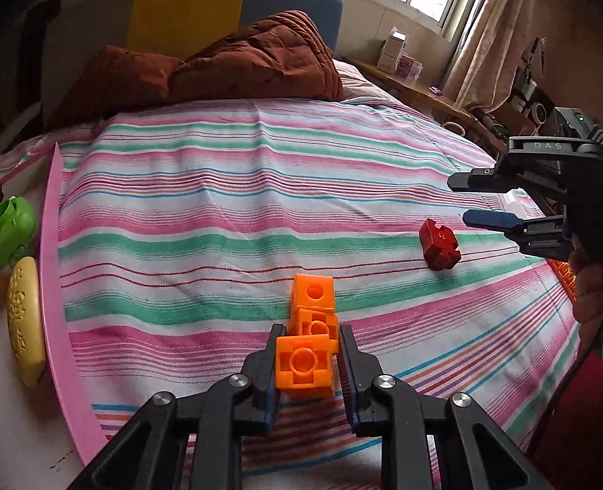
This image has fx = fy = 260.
[request] Compute the depth of the spot at 351,350 in camera coordinates. Round it. Don't use digits.
[reply] four inches
[request] Compute the norm of the vector from the spot at 109,234 to the spot at 232,217. Round it. Don't use digits.
[reply] three inches
[request] How far off is the spot at 232,217 from whoever took this picture? Round it. Don't use digits.
[reply] seven inches
[request] camera to the spot at 501,299 distance pls
Round it. Don't use digits.
[reply] seven inches
[request] How far is the spot at 109,234 beyond the spot at 466,414 as seen from the camera? Round it. Don't use digits.
[reply] three inches
[request] What is the depth value of the spot at 325,327? Round it. Don't use digits.
[reply] four inches
[request] What's the straight distance from the spot at 466,414 over to the spot at 325,327? Round it. Don't use digits.
[reply] three inches
[request] Checking: how far is the spot at 205,115 from my camera right now? Round it. Don't use digits.
[reply] eleven inches
